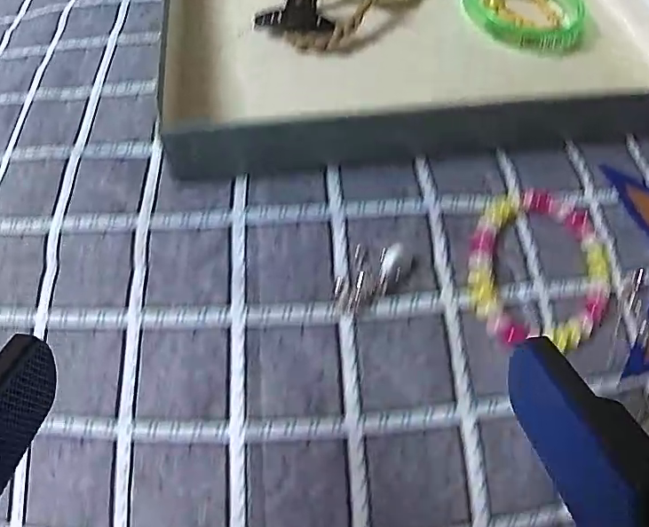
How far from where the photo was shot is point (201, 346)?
195 millimetres

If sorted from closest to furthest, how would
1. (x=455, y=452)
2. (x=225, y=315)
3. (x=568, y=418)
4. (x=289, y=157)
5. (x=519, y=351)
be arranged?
1. (x=568, y=418)
2. (x=519, y=351)
3. (x=455, y=452)
4. (x=225, y=315)
5. (x=289, y=157)

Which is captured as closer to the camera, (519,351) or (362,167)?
(519,351)

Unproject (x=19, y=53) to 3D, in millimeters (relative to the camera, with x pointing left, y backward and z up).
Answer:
(184, -276, 122)

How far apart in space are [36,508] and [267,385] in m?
0.10

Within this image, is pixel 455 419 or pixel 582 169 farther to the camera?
pixel 582 169

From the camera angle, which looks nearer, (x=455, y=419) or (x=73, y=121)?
(x=455, y=419)

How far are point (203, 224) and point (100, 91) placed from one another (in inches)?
4.23

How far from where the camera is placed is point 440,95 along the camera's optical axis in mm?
256

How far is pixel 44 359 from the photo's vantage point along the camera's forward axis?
0.326 feet

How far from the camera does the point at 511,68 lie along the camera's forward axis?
0.27 metres

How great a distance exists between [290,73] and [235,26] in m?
0.05

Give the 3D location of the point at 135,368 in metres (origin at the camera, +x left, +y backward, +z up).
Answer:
(0.068, -0.189, -0.040)

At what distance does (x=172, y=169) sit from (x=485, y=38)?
0.19 metres

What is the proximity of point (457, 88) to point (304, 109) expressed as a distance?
0.08 meters

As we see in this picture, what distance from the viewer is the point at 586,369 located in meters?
0.19

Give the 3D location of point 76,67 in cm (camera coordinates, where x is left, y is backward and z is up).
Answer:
(13.7, -26.7, 10.6)

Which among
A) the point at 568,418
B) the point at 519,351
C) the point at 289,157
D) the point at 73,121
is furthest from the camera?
the point at 73,121

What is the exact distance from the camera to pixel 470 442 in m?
0.18

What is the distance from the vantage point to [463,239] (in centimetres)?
21.7

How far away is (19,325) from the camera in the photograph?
19.4 centimetres

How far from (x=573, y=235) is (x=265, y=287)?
132mm

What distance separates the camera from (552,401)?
95 millimetres
